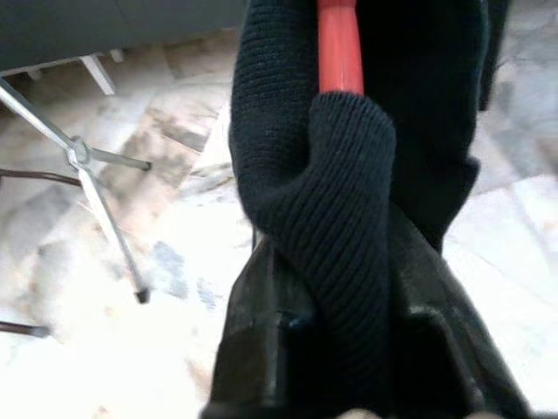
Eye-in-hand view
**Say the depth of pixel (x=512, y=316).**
~28.2 in

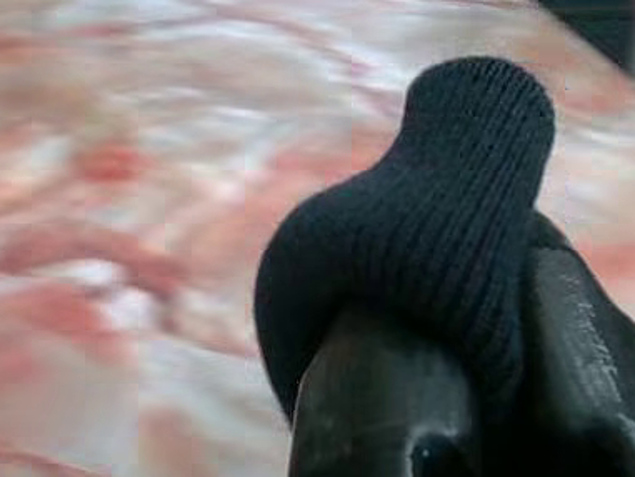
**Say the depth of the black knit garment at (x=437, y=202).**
~2.7 in

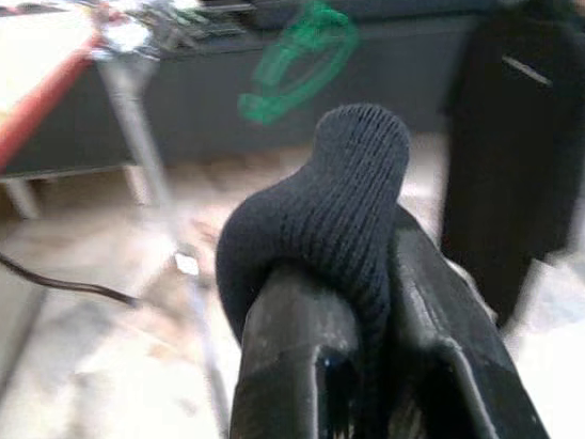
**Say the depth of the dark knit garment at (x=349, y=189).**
~2.7 in

